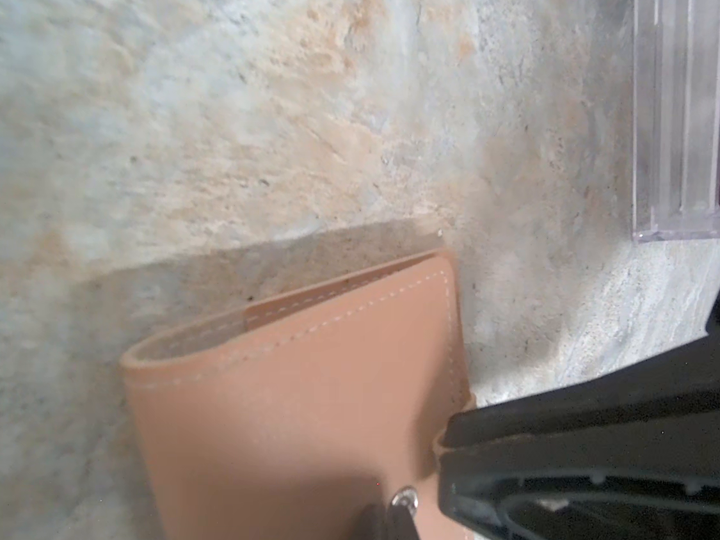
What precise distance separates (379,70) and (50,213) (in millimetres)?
67

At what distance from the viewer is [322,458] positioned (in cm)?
8.5

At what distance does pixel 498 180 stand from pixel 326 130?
60mm

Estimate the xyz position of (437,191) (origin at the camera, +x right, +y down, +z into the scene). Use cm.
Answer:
(2.0, -1.9, 11.0)

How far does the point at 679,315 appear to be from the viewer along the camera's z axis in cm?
24.3

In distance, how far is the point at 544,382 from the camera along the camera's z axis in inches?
6.07

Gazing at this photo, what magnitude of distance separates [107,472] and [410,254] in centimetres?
7.2

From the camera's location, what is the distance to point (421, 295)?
0.100 m

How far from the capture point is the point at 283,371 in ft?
0.254

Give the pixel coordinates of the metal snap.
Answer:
(406,498)

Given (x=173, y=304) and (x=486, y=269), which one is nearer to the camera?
(x=173, y=304)

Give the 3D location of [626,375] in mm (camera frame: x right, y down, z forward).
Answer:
(62, 23, 96)

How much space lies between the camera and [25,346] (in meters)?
0.063

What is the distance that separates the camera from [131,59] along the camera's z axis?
67 millimetres

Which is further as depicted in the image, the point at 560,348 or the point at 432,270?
the point at 560,348

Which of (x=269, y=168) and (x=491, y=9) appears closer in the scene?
(x=269, y=168)

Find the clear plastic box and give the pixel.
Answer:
[673, 103]

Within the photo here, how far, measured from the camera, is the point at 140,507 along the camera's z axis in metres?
0.075

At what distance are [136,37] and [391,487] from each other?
0.096m
